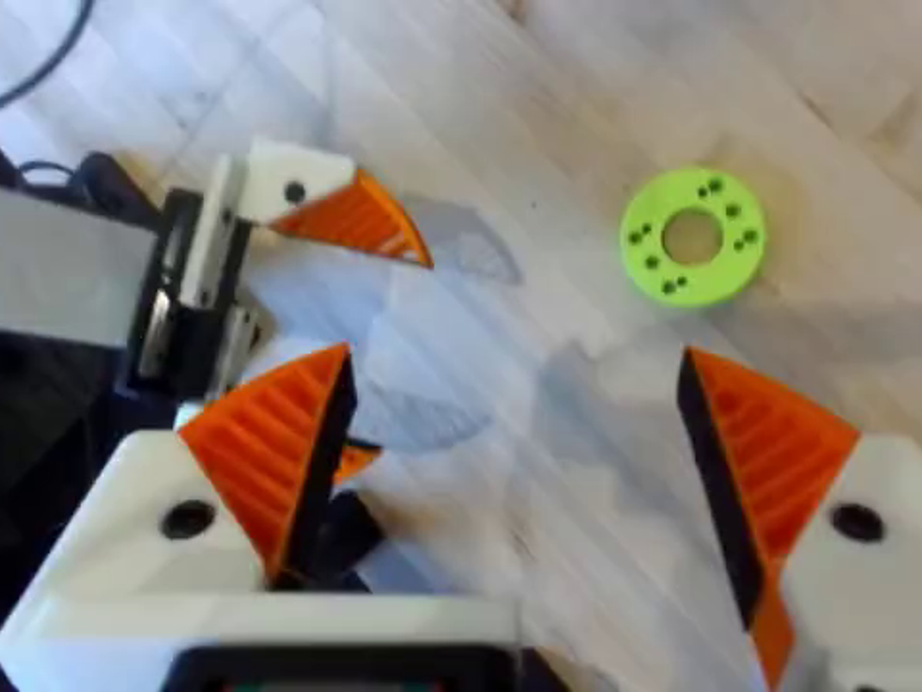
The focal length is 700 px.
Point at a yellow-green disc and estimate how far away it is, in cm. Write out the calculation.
Position in the image: (707, 191)
Opposite edges: (621, 237), (767, 237)
Span in the image = 767 - 621 = 146 px
Physical span ≈ 8.8 cm
Distance from the camera = focal length × physical span / span in the image = 700 × 8.8 / 146 = 42.2 cm
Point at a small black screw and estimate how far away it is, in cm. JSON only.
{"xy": [191, 518], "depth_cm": 16.3}
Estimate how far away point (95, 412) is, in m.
1.439
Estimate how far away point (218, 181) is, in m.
0.319
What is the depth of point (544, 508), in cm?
48.8
